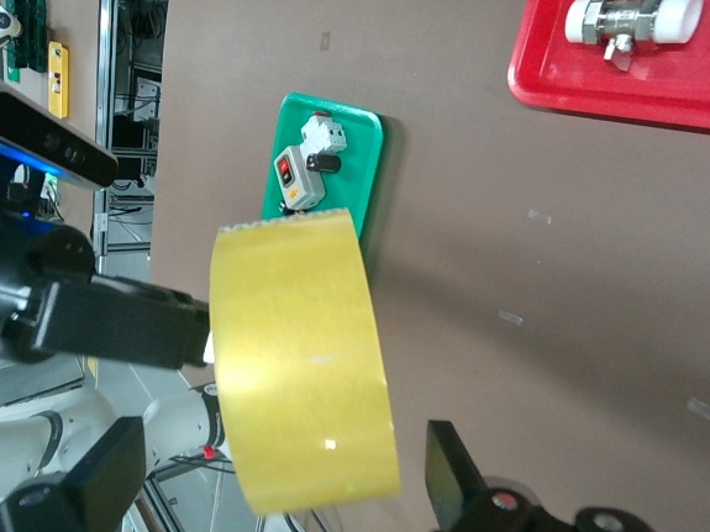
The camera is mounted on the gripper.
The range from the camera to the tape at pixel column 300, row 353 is 0.148 m.
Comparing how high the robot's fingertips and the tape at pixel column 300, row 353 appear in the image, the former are lower.
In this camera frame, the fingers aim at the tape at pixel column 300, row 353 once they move up.
